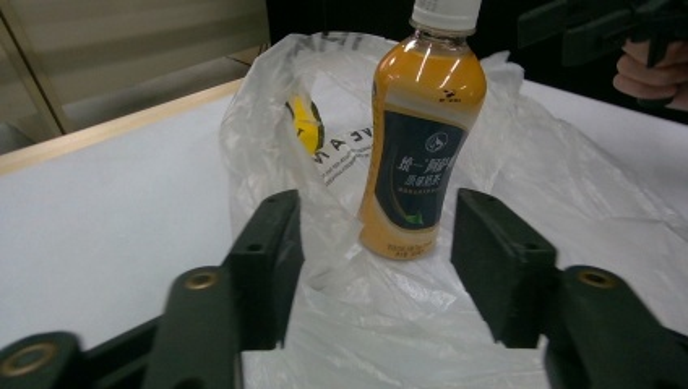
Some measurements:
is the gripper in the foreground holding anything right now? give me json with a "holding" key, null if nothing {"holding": null}
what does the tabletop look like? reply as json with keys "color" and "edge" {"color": "white", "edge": "light wood-colored strip"}
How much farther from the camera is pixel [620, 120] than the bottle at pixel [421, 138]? 10.5 inches behind.
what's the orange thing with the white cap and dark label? it's a plastic bottle of an orange-tan drink.
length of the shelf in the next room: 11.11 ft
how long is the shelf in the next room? 11.11 ft
